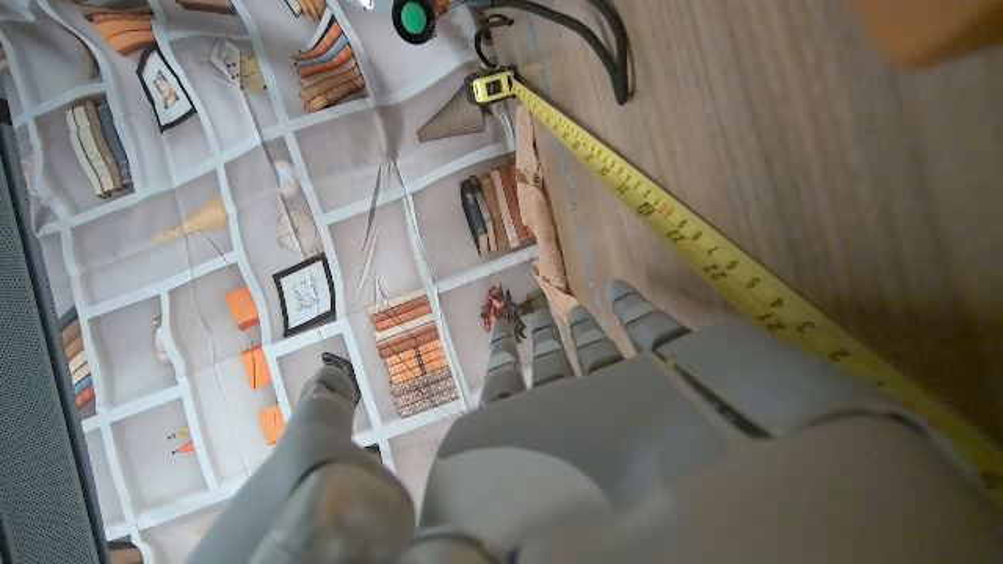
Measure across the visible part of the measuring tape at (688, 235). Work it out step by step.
Real size ≈ 1.5 cm
Edges: (731, 303), (760, 264)
Size in pixels = √((760 − 731)² + (303 − 264)²) = 49 px
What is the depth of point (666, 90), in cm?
14.5
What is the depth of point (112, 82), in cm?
63.0
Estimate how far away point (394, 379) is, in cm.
59.8
